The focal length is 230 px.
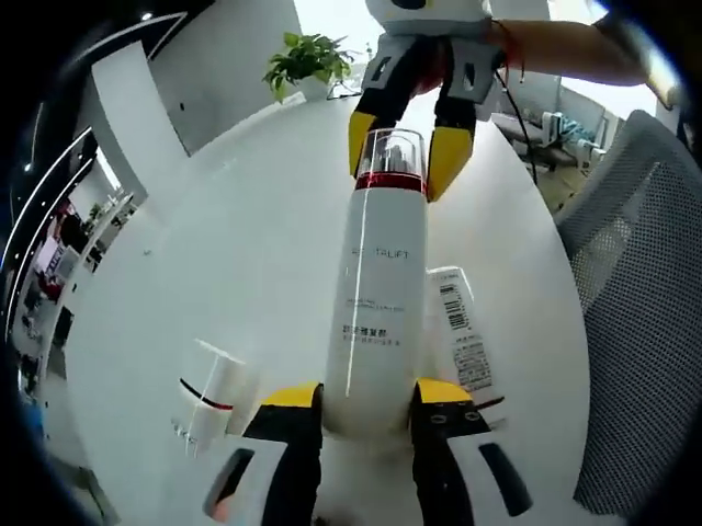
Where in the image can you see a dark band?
(202, 393)

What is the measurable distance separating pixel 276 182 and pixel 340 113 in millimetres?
367

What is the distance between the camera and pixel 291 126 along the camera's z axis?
19.97 inches

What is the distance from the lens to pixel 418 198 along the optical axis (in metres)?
0.107

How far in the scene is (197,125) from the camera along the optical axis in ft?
6.266

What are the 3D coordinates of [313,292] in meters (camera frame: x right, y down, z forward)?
(-0.036, 0.012, 0.170)

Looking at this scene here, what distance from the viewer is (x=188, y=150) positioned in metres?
2.150

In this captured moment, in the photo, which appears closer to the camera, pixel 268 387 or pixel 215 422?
pixel 215 422

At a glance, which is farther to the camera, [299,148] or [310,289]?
[299,148]

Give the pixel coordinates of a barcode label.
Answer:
[461,334]

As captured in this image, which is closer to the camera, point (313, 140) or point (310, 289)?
point (310, 289)

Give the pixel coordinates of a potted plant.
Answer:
(307, 57)

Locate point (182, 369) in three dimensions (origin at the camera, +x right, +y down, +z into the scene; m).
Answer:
(-0.156, 0.082, 0.145)

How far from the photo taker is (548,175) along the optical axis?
1.270 m

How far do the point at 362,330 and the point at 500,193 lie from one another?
8.47 inches

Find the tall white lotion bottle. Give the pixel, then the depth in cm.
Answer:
[375,295], 9.5 cm

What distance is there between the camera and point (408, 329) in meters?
0.094

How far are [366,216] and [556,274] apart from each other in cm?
16.1

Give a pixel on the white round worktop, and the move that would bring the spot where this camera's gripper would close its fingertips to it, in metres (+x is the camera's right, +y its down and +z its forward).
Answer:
(219, 252), offset (-0.158, -0.077, 0.102)

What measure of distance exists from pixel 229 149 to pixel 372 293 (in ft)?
2.324

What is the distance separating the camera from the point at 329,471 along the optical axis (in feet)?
0.310

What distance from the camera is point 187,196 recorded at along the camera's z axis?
38.5cm

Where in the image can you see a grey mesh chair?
[642, 295]
